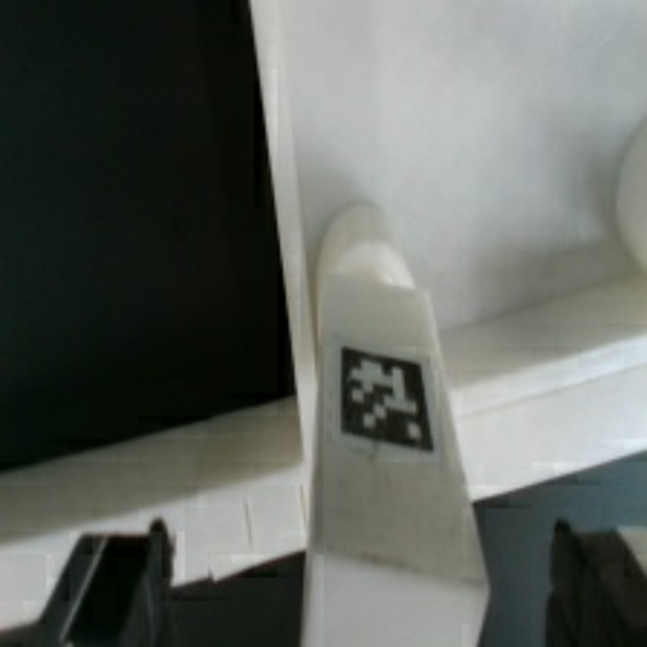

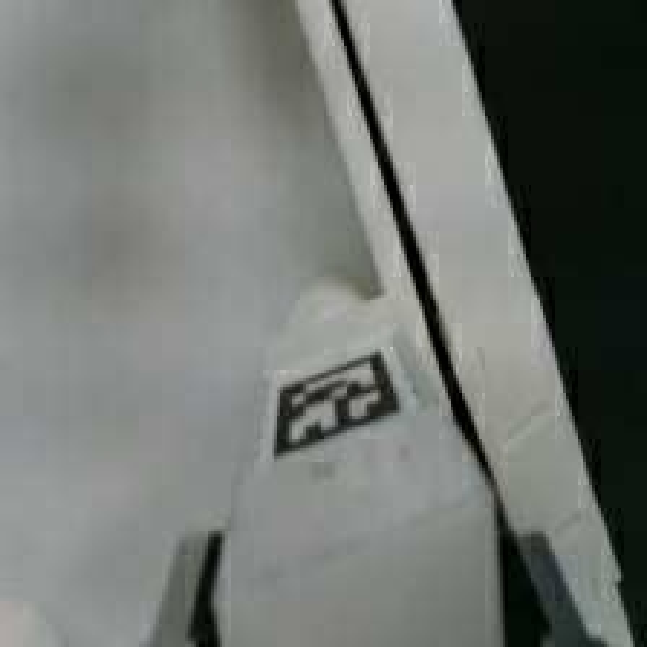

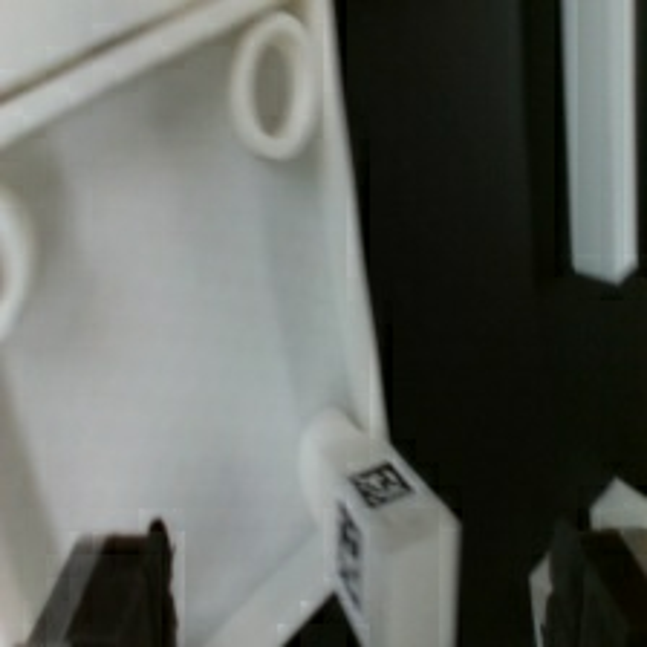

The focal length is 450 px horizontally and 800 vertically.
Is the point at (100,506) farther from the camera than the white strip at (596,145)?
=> No.
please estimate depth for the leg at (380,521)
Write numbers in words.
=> Eighteen centimetres.
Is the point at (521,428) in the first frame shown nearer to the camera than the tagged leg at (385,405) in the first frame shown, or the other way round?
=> The tagged leg at (385,405) in the first frame shown.
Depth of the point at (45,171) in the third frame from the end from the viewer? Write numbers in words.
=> Sixteen centimetres.
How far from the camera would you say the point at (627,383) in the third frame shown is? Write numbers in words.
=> Thirty-six centimetres.
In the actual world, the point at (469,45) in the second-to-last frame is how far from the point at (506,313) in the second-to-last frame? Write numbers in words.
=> Five centimetres.
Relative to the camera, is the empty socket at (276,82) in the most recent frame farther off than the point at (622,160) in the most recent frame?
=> No.
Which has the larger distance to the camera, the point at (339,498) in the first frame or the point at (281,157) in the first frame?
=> The point at (281,157) in the first frame.
